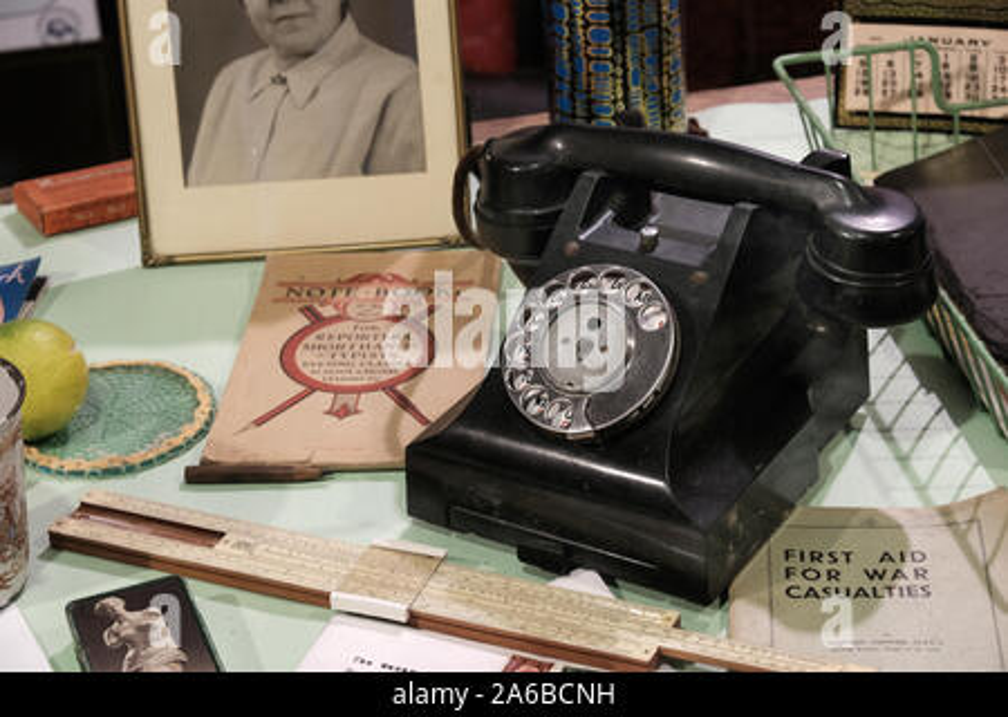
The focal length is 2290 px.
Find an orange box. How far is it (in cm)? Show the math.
Location: (79, 198)
Opposite edges: (19, 209), (135, 189)
Size in pixels = √((135 − 19)² + (209 − 189)²) = 118 px
Physical size ≈ 6.4 cm
Distance = focal length × physical size / size in pixels = 2290 × 6.4 / 118 = 124.2 cm
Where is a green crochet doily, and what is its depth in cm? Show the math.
Location: (128, 422)
Opposite edges: (30, 464), (207, 386)
Size in pixels = √((207 − 30)² + (464 − 386)²) = 193 px
Physical size ≈ 8.9 cm
Distance = focal length × physical size / size in pixels = 2290 × 8.9 / 193 = 105.6 cm
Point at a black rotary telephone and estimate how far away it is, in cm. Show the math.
Location: (666, 346)
Opposite edges: (496, 538), (836, 153)
Size in pixels = √((836 − 496)² + (538 − 153)²) = 514 px
Physical size ≈ 21.2 cm
Distance = focal length × physical size / size in pixels = 2290 × 21.2 / 514 = 94.5 cm
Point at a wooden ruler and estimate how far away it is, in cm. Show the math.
Location: (399, 585)
Opposite edges: (63, 518), (850, 666)
Size in pixels = √((850 − 63)² + (666 − 518)²) = 801 px
Physical size ≈ 32.1 cm
Distance = focal length × physical size / size in pixels = 2290 × 32.1 / 801 = 91.8 cm
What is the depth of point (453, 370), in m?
1.070
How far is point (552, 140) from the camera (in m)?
0.995
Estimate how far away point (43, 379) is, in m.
1.015
